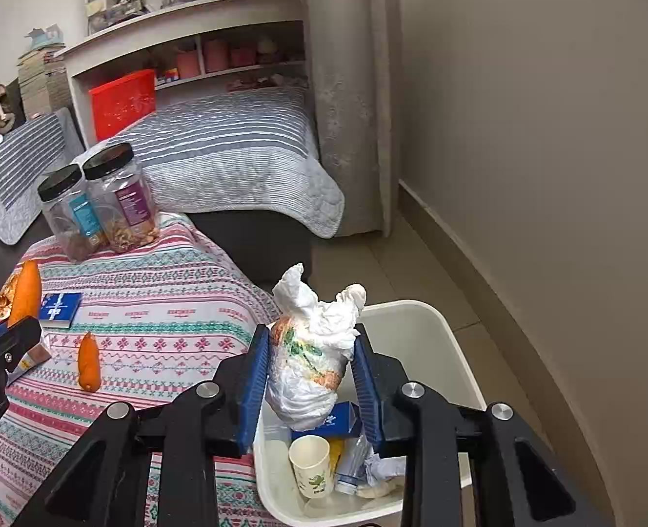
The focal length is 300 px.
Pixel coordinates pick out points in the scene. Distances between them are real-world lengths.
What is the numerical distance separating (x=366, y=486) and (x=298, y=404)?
40.1 cm

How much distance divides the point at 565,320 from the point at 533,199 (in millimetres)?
225

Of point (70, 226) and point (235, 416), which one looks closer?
point (235, 416)

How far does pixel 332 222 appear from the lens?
0.552 m

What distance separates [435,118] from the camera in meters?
0.667

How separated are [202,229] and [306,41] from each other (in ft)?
1.650

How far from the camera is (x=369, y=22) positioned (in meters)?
0.470

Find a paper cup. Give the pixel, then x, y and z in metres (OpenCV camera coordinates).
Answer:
(311, 466), at (-0.014, 0.271, 0.336)

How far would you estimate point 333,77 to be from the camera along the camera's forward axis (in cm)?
54.5

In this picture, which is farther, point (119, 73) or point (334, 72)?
point (119, 73)

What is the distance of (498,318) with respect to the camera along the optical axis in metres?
0.572

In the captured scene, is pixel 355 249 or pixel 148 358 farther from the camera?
pixel 355 249

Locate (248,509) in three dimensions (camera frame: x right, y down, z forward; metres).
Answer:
(-0.062, 0.213, 0.188)

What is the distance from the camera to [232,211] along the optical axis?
0.534 meters

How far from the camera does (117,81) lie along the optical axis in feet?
1.985

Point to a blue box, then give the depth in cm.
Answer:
[342, 422], 40.2 cm

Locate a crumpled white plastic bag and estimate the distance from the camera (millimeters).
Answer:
[311,356], 101 millimeters

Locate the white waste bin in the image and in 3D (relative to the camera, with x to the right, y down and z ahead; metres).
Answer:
(455, 356), at (0.143, 0.101, 0.295)

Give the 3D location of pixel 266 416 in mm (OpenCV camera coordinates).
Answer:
(-60, 162, 285)

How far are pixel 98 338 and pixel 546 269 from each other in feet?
2.363

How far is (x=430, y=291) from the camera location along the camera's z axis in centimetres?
71.3
